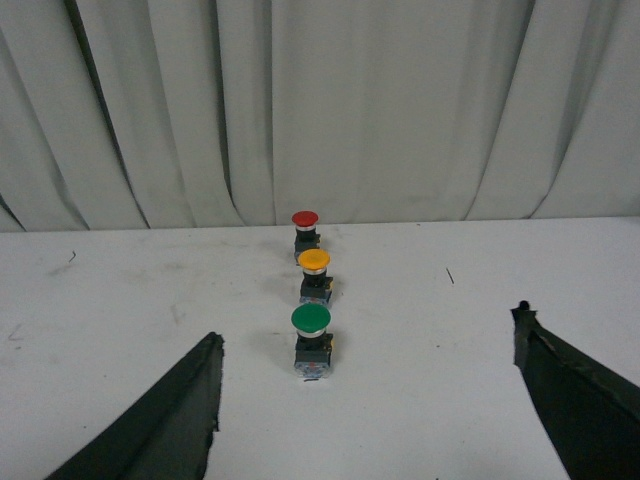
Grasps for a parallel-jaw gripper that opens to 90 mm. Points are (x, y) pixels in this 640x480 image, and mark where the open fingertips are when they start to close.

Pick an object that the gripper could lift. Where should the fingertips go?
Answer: [[284, 335], [340, 339]]

